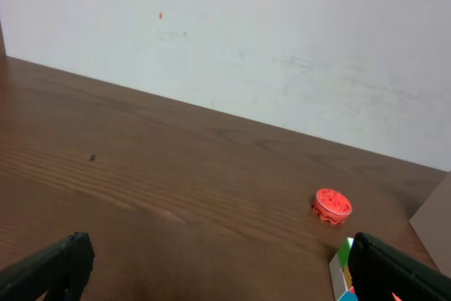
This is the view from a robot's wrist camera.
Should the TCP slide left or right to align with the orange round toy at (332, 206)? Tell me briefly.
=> Looks like right.
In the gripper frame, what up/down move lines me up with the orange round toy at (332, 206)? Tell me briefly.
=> Move the gripper 0.161 metres down.
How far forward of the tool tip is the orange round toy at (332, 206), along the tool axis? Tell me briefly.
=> About 0.233 metres.
